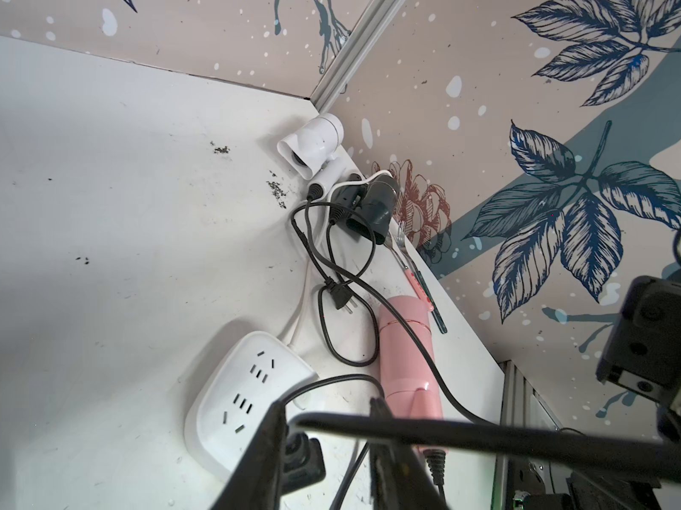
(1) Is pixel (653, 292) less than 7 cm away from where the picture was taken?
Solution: No.
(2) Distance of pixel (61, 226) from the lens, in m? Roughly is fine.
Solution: Approx. 0.22 m.
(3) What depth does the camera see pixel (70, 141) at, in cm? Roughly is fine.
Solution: Approx. 26 cm.
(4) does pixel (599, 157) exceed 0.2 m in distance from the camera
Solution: Yes.
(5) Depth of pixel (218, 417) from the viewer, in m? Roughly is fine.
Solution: Approx. 0.20 m.
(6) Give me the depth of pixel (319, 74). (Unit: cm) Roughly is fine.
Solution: Approx. 66 cm.
